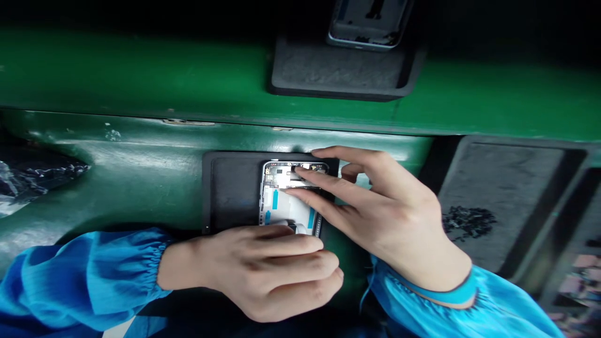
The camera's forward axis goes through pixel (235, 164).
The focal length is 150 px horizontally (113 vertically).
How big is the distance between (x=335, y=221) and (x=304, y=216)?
0.050 m

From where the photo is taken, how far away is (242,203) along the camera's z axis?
7.44 inches

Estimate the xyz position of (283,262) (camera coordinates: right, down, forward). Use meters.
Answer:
(0.036, 0.098, 0.110)

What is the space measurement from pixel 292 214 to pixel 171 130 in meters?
0.208

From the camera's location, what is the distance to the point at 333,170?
0.552 ft

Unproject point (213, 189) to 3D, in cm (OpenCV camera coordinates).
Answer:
(-2.9, 4.0, 18.6)

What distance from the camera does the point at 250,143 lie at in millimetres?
185

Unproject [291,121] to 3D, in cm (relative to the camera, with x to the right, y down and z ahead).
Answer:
(7.1, -7.4, 18.7)

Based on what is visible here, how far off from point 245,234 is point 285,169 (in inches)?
3.97

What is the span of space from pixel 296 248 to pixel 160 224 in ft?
0.596

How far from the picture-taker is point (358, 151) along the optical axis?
12.0 cm

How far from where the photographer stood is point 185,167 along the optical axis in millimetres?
193

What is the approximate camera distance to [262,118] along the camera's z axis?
0.185m

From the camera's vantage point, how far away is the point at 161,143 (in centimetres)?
18.5

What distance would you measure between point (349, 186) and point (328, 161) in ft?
0.188

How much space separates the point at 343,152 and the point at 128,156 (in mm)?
242

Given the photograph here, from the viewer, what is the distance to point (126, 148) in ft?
0.615

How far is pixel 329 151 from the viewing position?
13.7cm
